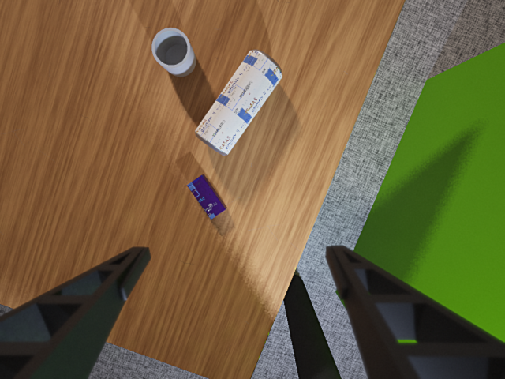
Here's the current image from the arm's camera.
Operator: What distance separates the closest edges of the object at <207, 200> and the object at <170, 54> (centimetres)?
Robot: 14.0
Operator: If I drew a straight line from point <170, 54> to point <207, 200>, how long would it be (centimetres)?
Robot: 21.0
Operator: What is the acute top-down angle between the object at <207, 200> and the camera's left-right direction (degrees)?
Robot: 56
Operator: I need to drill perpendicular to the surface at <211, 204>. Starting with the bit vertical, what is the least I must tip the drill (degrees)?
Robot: 0
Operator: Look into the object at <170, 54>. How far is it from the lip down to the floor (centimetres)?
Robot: 3.7
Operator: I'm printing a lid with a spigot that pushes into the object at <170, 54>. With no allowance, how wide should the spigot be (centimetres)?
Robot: 4.2
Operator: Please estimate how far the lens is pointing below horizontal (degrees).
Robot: 84
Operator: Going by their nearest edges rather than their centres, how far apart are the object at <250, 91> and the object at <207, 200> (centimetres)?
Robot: 4.0
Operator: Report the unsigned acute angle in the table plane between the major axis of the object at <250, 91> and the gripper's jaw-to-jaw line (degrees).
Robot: 53
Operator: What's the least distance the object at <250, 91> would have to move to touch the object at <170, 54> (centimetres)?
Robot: 5.6
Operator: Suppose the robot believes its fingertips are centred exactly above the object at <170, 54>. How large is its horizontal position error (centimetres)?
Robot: 20.4
